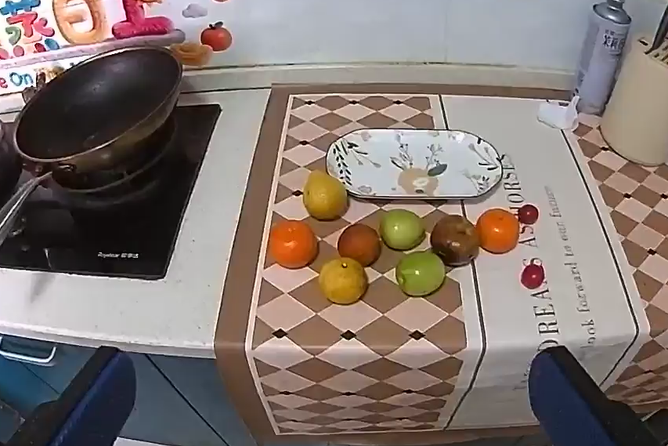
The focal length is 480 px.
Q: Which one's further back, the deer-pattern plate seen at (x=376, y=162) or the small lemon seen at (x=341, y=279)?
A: The deer-pattern plate.
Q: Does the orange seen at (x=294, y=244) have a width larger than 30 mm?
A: Yes
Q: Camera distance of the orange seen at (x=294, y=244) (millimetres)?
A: Roughly 624 mm.
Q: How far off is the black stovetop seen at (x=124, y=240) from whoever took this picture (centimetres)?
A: Approximately 68.1 cm.
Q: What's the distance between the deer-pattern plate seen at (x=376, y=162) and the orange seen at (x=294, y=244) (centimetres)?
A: approx 22.1 cm
